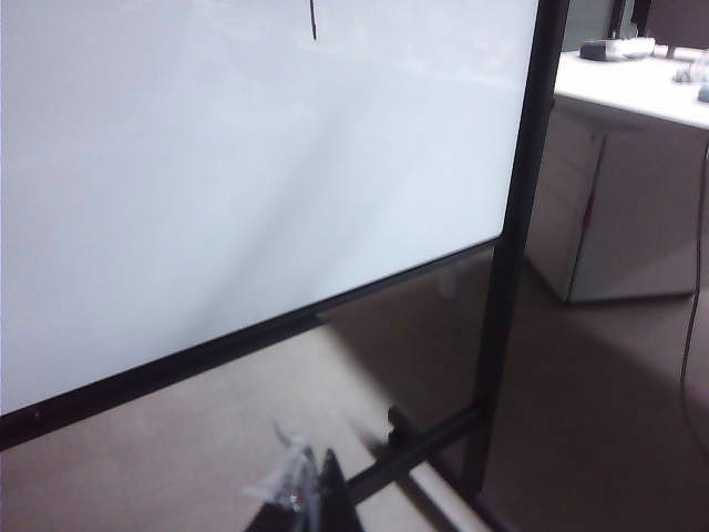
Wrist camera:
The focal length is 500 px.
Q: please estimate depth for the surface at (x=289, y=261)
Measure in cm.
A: 52.1 cm
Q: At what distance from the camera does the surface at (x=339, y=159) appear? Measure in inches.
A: 19.8 in
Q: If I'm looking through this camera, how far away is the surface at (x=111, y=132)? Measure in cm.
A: 37.8 cm
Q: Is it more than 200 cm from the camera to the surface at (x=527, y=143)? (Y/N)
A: N
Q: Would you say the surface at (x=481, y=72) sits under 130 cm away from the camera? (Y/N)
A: Y
